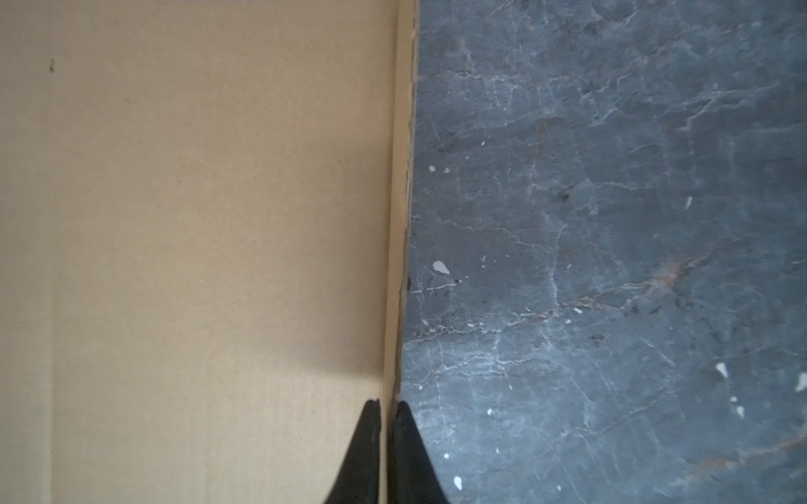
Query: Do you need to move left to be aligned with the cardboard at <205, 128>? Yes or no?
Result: Yes
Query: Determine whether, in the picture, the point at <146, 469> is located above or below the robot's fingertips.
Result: Below
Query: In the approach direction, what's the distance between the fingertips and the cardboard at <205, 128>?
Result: 73 millimetres
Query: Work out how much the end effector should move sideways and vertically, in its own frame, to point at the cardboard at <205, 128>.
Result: Left: 77 millimetres; up: 77 millimetres
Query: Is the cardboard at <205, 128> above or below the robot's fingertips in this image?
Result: Above
